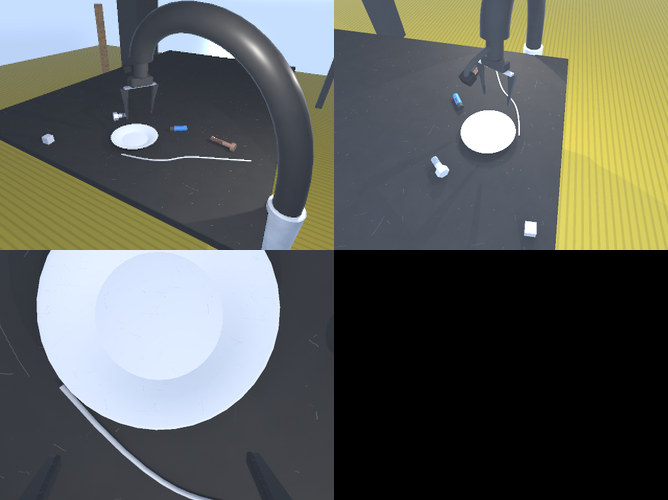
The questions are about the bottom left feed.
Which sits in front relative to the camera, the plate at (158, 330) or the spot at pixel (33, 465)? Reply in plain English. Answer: When the plate at (158, 330) and the spot at pixel (33, 465) are compared by distance to the camera, the closer is the plate at (158, 330).
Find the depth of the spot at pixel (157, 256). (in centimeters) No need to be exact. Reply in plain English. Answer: The camera is separated from the spot at pixel (157, 256) by 22 centimetres.
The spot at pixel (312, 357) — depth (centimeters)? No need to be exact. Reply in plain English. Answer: Seen from the camera, the spot at pixel (312, 357) lies at a depth of 26 centimetres.
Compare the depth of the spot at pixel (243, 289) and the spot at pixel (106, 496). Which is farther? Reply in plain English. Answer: Of the spot at pixel (243, 289) and the spot at pixel (106, 496), the camera is farther from the spot at pixel (106, 496).
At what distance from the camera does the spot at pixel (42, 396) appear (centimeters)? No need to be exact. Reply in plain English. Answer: The camera is separated from the spot at pixel (42, 396) by 27 centimetres.
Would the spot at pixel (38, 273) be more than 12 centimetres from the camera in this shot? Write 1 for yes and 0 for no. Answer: 1
